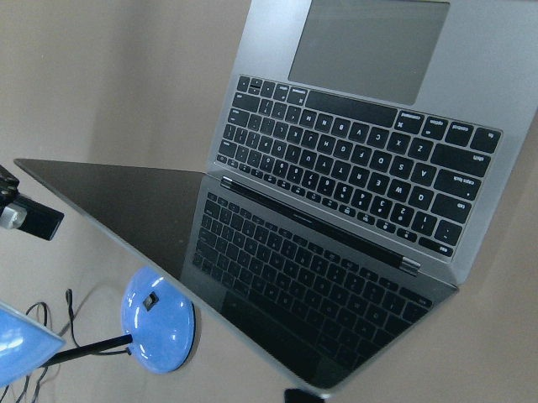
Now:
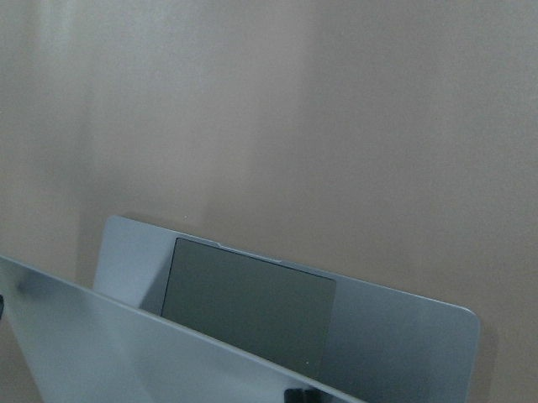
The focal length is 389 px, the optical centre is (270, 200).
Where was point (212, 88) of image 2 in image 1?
out of view
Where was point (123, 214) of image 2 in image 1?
out of view
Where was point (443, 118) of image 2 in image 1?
out of view
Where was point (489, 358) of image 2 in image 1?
out of view
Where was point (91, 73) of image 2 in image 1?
out of view
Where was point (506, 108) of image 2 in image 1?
out of view
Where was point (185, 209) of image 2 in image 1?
out of view
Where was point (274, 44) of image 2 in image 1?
out of view
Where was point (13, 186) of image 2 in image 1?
out of view
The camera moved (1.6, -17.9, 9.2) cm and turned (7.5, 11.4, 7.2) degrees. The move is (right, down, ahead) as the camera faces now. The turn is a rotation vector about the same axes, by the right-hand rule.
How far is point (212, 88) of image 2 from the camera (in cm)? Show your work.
Same point in image 1: out of view, so can't triangulate
Depth ≈ 32.4 cm
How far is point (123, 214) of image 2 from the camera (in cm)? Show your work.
Same point in image 1: out of view, so can't triangulate
Depth ≈ 35.6 cm
